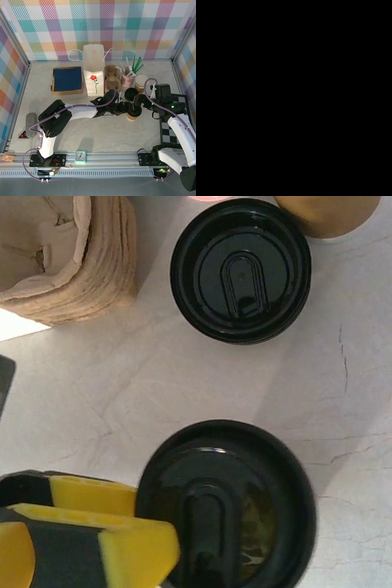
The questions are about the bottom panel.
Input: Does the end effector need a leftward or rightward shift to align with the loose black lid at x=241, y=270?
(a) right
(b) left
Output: (a) right
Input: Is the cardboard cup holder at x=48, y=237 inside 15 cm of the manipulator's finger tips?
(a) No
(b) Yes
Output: (a) No
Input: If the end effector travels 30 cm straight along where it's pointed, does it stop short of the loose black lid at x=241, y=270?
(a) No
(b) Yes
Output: (a) No
